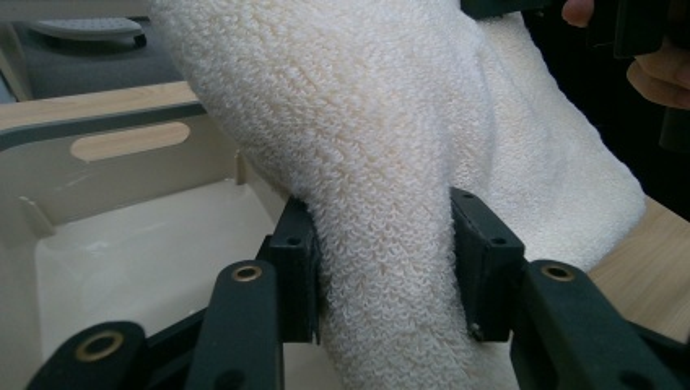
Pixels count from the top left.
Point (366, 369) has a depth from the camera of 0.079 metres.
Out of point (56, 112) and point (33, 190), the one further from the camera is point (56, 112).
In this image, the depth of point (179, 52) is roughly 0.088 metres.
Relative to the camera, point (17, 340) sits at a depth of 0.198 metres.
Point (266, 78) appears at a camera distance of 0.083 metres.
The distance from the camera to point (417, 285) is 0.081 metres.
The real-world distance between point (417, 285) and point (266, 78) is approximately 0.060 metres.
